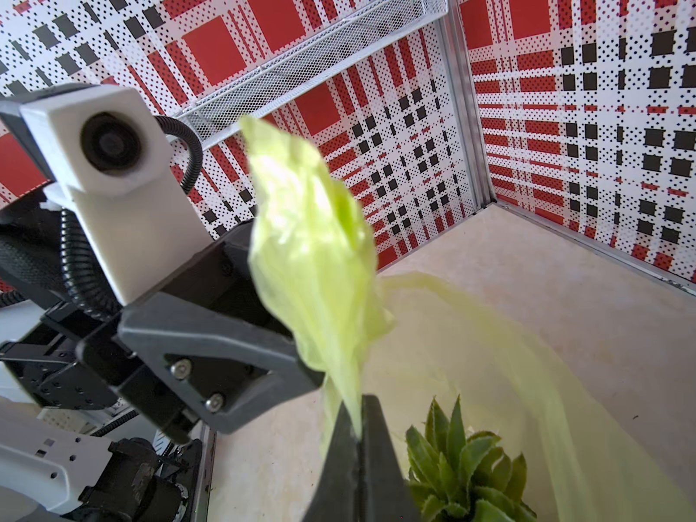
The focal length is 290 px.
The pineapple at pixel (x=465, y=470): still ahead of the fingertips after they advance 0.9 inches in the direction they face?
yes

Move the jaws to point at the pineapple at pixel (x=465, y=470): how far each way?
right 2 inches, then down 4 inches

